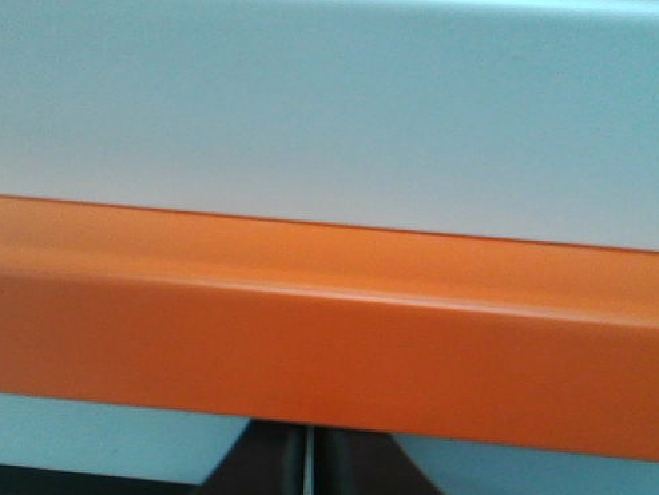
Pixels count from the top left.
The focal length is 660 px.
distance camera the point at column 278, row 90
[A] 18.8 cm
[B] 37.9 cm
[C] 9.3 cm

[C]

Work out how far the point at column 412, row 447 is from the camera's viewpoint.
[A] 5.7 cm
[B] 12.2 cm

[B]

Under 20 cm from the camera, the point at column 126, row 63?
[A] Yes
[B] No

[A]

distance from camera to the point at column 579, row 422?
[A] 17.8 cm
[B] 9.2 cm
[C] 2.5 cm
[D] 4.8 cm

[B]

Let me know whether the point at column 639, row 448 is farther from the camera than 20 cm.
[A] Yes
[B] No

[B]

